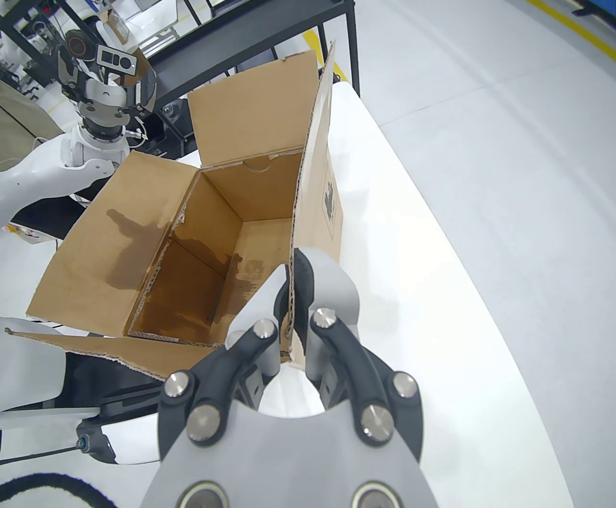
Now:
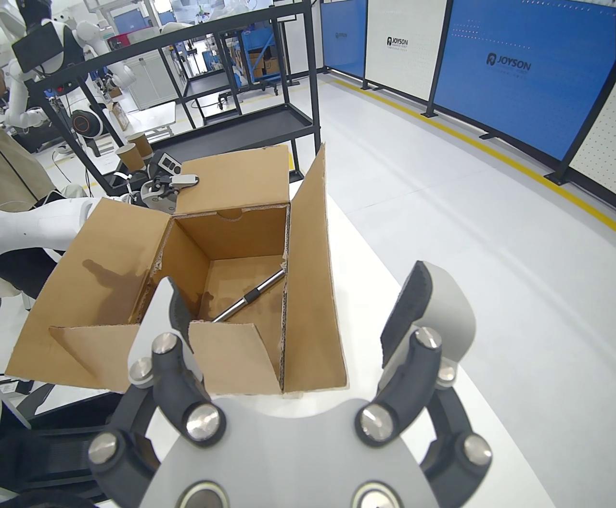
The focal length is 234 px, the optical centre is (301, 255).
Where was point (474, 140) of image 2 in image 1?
[567, 18]
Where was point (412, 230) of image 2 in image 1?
[470, 142]
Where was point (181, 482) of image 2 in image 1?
on the gripper
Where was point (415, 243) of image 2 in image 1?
[471, 160]
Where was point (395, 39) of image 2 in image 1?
out of view
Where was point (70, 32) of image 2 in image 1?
out of view
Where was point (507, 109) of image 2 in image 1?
out of view
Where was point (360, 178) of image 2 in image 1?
[409, 73]
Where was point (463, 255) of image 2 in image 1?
[530, 175]
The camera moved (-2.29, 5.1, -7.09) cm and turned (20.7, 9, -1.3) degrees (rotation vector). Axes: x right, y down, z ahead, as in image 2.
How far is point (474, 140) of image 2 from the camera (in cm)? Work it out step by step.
Same point in image 1: (567, 18)
Lens distortion: too large to triangulate
Estimated depth ≈ 196.0 cm
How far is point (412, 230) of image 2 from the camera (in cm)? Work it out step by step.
Same point in image 1: (470, 142)
Lens distortion: too large to triangulate
Estimated depth ≈ 138.2 cm
